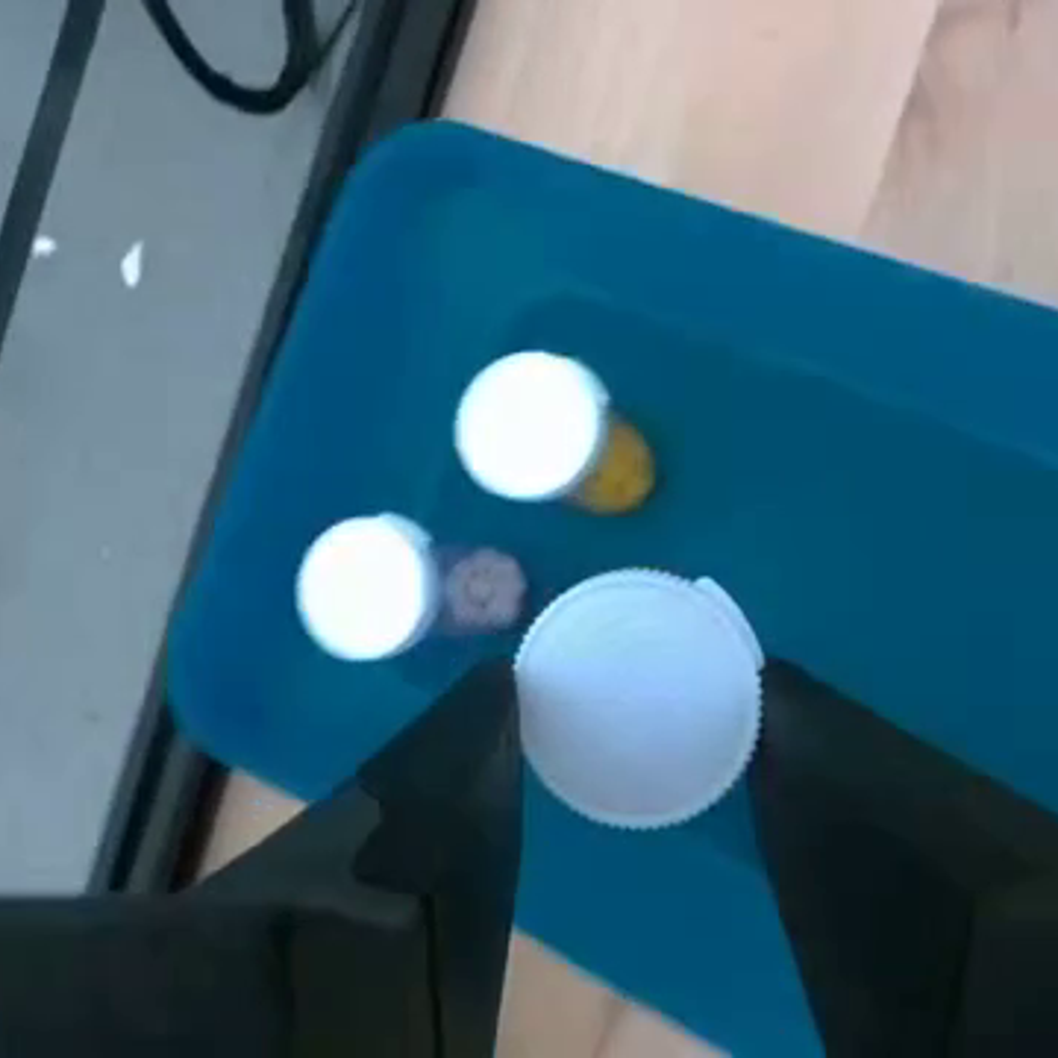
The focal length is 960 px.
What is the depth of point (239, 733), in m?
0.178
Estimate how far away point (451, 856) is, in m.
0.066
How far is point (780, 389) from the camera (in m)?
0.214
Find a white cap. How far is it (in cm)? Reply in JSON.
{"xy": [633, 692], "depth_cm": 10.3}
